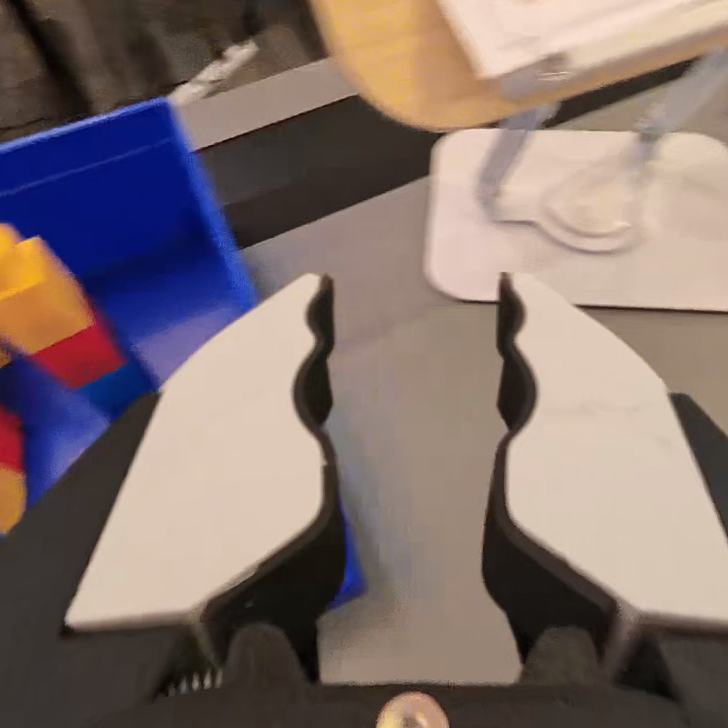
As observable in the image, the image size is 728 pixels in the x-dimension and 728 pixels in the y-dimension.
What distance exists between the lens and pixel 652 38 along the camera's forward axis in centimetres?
21.8

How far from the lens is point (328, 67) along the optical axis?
20.45 inches

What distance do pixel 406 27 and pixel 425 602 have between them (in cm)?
26.3

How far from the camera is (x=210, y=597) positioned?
0.067m

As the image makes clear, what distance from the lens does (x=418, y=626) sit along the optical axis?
0.292 metres

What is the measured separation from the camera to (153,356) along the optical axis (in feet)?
1.270

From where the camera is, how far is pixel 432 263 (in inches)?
15.46

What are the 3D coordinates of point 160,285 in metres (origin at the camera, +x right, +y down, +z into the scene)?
(-0.138, -0.056, 0.415)

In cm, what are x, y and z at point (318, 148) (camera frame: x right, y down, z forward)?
(-3.4, -17.7, 46.7)

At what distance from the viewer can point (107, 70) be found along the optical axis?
179.3 centimetres

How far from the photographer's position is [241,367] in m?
0.099

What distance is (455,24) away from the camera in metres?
0.215

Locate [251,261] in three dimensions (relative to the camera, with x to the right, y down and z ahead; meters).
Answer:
(-0.077, -0.075, 0.419)
